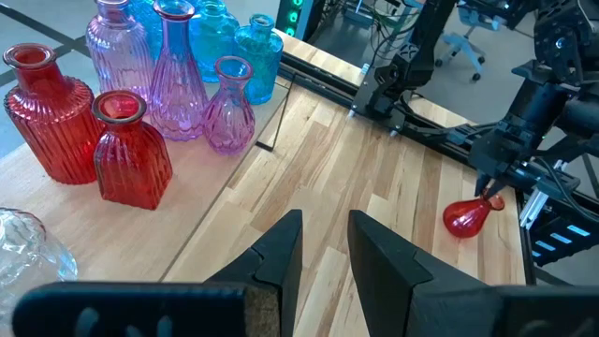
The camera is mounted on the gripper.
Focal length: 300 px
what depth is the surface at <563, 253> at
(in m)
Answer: 0.749 meters
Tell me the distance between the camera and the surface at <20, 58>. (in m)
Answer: 0.214 meters
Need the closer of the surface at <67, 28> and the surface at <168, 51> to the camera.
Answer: The surface at <168, 51>
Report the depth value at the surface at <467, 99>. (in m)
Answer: 2.397 meters
